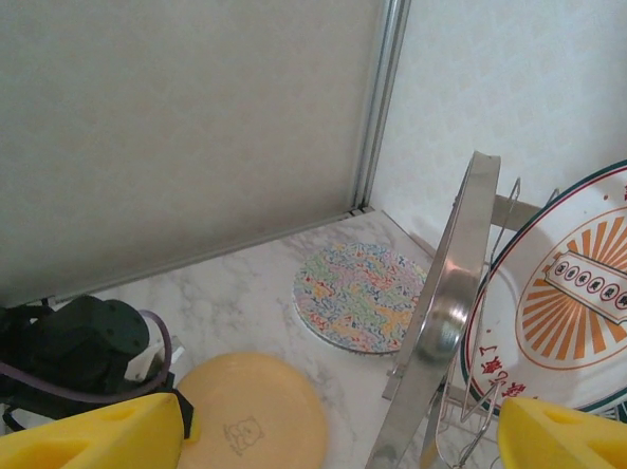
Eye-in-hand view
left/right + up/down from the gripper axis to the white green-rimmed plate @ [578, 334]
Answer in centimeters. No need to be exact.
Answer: right by 13 cm, down by 6 cm
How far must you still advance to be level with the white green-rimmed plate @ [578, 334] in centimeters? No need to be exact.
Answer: 12 cm
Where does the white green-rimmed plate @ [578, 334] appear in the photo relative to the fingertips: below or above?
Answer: above
